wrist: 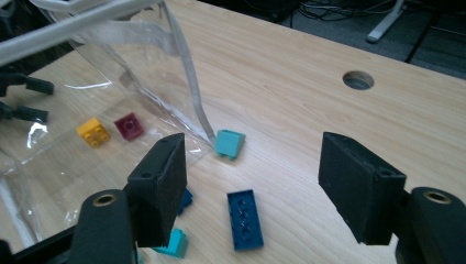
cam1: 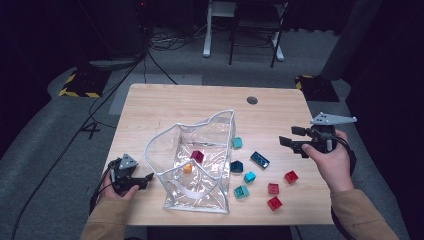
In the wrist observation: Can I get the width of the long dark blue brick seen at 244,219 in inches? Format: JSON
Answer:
{"answer_in": 1.3}
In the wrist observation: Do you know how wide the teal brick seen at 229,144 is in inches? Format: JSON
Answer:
{"answer_in": 1.4}
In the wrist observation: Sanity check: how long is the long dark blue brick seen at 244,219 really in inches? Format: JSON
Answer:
{"answer_in": 2.4}
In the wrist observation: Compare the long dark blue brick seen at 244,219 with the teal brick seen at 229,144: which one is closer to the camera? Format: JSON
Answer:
{"answer": "long dark blue brick"}
